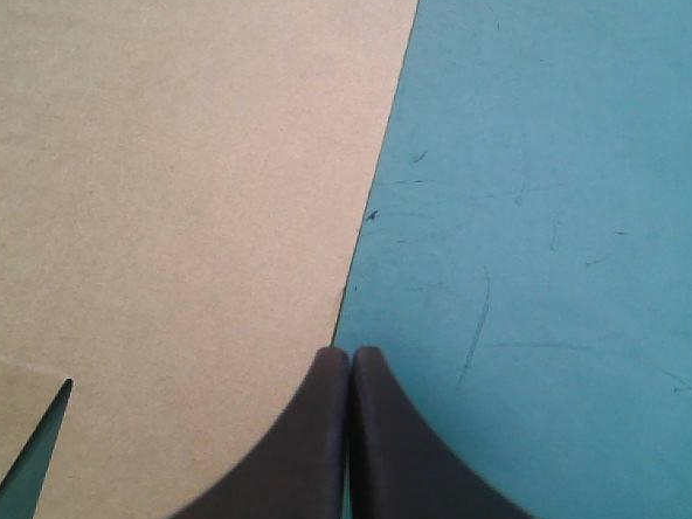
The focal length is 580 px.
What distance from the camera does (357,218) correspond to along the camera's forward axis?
0.246 m

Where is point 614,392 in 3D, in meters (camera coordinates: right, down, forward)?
(0.104, 0.051, 0.229)

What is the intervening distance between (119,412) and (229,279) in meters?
0.068

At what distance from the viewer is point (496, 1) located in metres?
0.260

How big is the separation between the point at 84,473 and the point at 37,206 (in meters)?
0.115

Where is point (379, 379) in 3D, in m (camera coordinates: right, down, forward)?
(0.006, 0.021, 0.103)

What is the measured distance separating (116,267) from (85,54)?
0.335 ft

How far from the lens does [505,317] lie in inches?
9.30

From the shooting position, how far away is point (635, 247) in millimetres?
238

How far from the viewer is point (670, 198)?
0.788 ft

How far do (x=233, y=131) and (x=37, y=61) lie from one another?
0.326 ft

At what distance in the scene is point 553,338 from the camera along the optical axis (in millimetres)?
234

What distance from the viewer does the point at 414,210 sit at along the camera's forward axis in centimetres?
24.6

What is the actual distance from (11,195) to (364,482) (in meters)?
0.235

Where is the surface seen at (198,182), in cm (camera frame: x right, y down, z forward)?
(-6.5, -3.4, 25.2)

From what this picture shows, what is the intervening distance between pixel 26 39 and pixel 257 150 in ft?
0.408

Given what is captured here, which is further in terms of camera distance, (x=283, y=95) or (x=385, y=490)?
(x=283, y=95)

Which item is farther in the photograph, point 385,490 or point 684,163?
point 684,163

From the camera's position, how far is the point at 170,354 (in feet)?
0.788

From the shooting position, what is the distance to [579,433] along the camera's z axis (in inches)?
8.96
